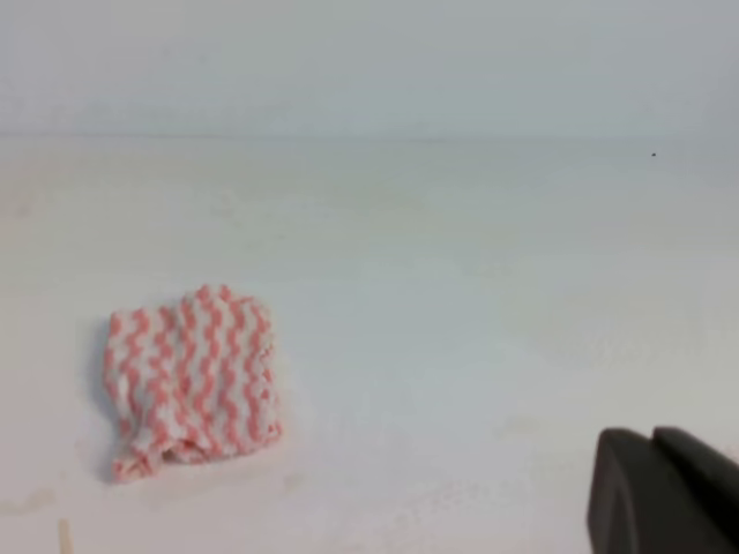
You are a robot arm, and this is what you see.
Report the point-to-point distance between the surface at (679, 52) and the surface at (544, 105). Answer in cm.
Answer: Approx. 16.5cm.
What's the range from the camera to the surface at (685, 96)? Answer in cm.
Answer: Approx. 71.8cm.
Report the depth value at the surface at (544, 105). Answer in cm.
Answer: Approx. 70.6cm.
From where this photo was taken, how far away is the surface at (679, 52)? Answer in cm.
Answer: Approx. 68.4cm.
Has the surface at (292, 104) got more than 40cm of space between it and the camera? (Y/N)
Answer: Y.
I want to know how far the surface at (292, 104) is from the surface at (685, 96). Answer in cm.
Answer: Approx. 48.7cm.
